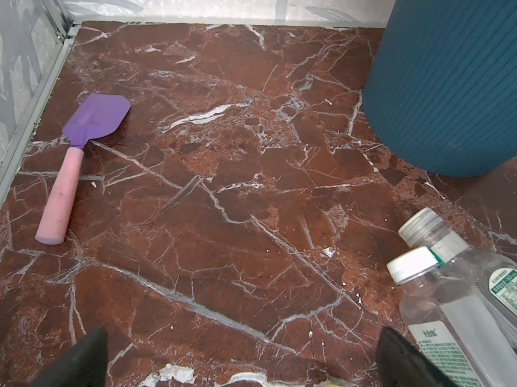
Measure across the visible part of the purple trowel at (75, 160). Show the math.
True size: about 19.4 cm
Opposite edges: (36, 238), (108, 95)
Size in the image = sqrt((108 - 36)^2 + (238 - 95)^2) = 160 px
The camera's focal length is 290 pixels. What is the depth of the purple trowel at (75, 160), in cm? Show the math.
Distance = focal length * true size / size in the image = 290 * 19.4 / 160 = 35.2 cm
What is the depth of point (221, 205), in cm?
33.3
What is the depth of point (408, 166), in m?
0.359
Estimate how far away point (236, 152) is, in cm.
36.7
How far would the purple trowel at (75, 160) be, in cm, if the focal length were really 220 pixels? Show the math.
Distance = focal length * true size / size in the image = 220 * 19.4 / 160 = 26.7 cm
